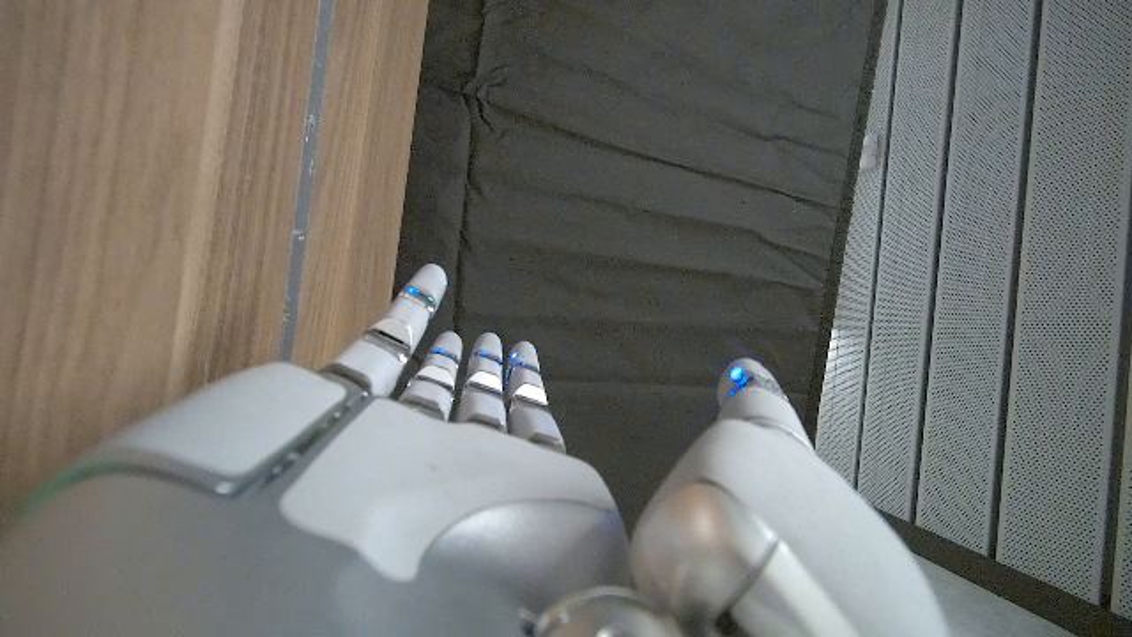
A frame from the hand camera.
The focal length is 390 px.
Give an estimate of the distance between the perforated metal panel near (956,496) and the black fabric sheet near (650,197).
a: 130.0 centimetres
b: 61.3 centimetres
a
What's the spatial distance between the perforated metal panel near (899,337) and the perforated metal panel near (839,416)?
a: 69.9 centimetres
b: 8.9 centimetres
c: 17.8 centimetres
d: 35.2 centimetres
d
